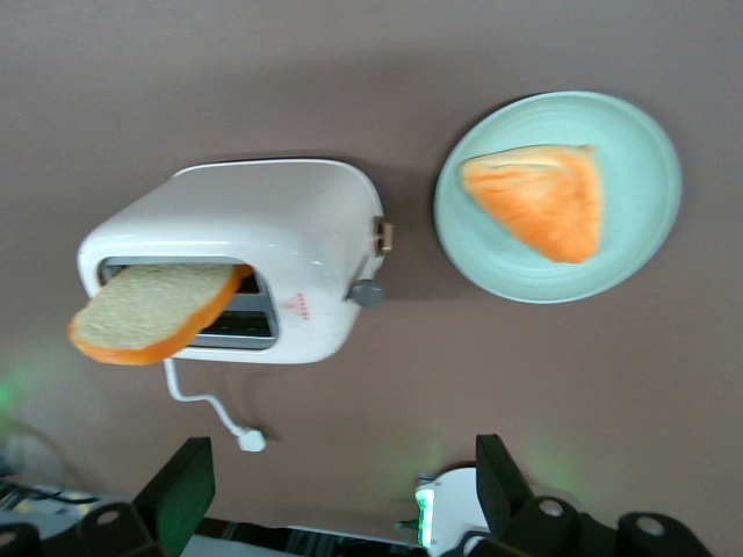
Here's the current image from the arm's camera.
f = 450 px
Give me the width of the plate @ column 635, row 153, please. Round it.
21 centimetres
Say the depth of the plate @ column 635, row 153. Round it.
37 centimetres
